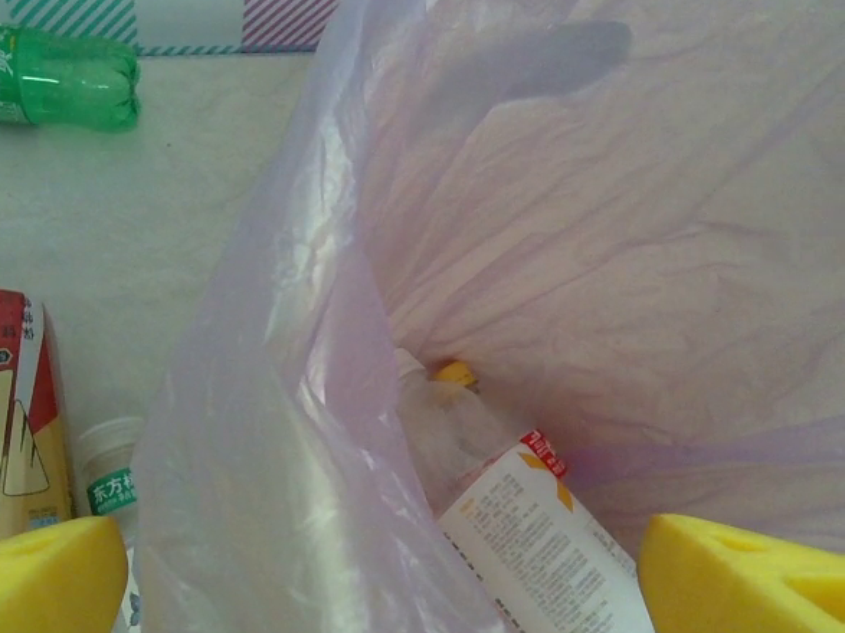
Is a small leftward camera yaw a good way to centre the pink bag located at (x=615, y=203)? Return JSON.

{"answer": "no"}

Should a planner that only sees the left half of the picture be able to grasp the pink bag located at (x=615, y=203)? Return JSON.

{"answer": "no"}

